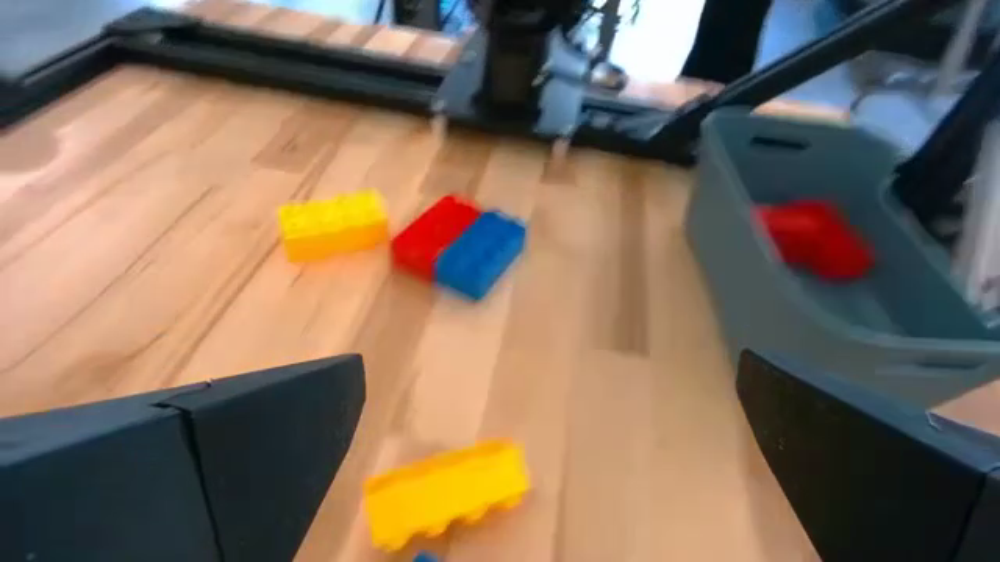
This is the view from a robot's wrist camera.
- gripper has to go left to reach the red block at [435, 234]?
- yes
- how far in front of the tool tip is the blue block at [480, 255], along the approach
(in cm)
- Around 20cm to go.
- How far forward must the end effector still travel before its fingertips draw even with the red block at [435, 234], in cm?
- About 21cm.
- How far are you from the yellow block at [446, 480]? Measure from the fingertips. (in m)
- 0.12m.
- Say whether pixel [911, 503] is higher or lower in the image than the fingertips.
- Pixel [911, 503] is lower in the image.
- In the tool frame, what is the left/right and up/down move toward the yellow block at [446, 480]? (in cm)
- The gripper should go 3cm left and 9cm down.
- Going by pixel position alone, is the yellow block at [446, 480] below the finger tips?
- Yes.
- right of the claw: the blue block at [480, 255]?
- no
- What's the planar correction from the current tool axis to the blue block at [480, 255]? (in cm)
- It's 3cm left and 3cm down.
